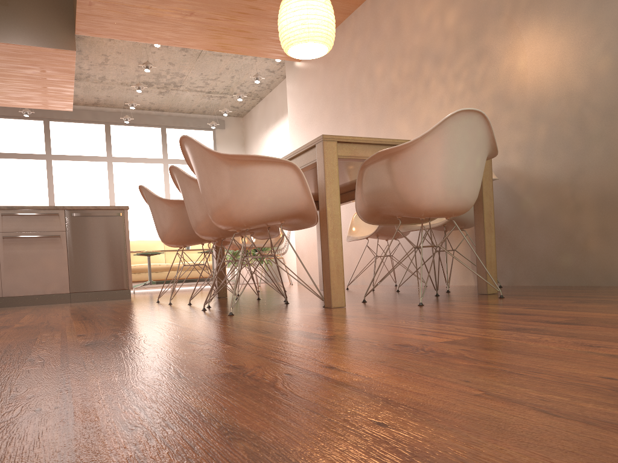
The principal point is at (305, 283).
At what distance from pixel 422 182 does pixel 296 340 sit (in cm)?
132

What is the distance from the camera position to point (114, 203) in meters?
9.92

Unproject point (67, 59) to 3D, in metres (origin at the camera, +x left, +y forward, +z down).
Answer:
(2.58, 5.79, -2.44)

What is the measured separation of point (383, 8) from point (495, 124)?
1946 millimetres

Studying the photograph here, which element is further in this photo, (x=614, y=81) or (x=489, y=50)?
(x=489, y=50)

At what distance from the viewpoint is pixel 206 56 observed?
780 cm

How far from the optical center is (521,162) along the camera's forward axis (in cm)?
360

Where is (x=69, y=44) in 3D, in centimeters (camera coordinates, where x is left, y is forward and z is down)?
(246, 557, -250)

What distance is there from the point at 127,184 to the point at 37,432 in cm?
1003

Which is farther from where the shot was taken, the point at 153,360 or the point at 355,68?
the point at 355,68

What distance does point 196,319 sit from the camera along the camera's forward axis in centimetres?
226

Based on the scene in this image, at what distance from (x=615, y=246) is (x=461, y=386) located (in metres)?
2.73

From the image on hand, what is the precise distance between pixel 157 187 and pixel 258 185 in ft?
27.3

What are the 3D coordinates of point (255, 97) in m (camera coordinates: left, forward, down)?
(0.91, 9.78, -3.40)

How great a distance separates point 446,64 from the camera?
13.8 feet

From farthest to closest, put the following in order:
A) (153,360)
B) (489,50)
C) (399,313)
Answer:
(489,50) > (399,313) > (153,360)

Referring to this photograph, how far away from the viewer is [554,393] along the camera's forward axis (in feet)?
2.35

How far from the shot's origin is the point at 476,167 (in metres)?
2.49

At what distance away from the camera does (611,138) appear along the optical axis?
9.86 feet

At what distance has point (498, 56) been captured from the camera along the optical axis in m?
3.72

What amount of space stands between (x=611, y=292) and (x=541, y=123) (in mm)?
1400

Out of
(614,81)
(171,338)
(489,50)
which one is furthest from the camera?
(489,50)

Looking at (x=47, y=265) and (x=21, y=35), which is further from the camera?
(x=21, y=35)
